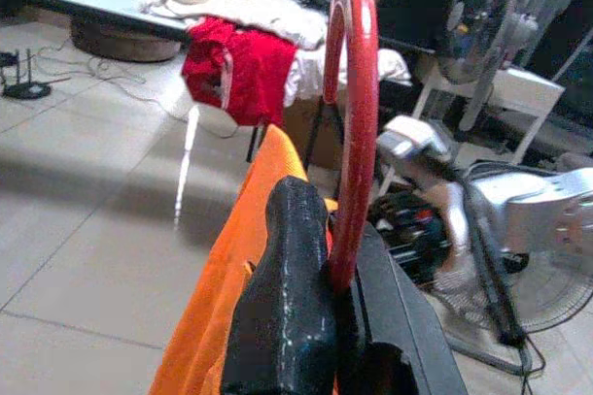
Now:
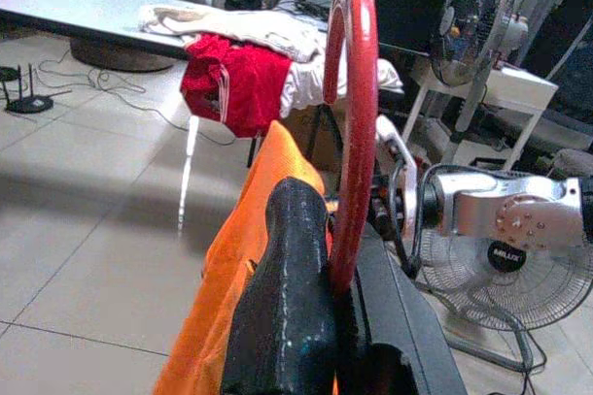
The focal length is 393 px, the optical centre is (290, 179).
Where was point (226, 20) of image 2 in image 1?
[231, 5]
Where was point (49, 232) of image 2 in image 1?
[42, 219]
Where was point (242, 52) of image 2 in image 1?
[246, 37]
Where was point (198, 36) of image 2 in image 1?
[202, 19]
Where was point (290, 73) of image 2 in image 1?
[295, 60]
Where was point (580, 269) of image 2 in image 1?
[582, 276]
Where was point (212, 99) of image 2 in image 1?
[214, 85]
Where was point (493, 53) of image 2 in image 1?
[501, 51]
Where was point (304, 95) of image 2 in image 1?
[309, 84]
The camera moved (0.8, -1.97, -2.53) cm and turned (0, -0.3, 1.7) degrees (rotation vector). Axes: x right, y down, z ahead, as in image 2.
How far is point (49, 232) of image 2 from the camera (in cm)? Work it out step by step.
In image 1: (42, 219)
Lens distortion: small
With the camera's turn undone = (42, 219) rotated by (0, 0.3, -1.7) degrees = (46, 226)
Parallax in y = 226 - 232 = -6 px, too small to triangulate
Depth by eye ~ 113.9 cm
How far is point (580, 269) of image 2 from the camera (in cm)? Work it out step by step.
In image 1: (582, 276)
Lens distortion: small
With the camera's turn undone = (582, 276) rotated by (0, 0.3, -1.7) degrees = (588, 268)
Parallax in x = 588 - 580 = 8 px, too small to triangulate
Depth by eye ~ 103.6 cm
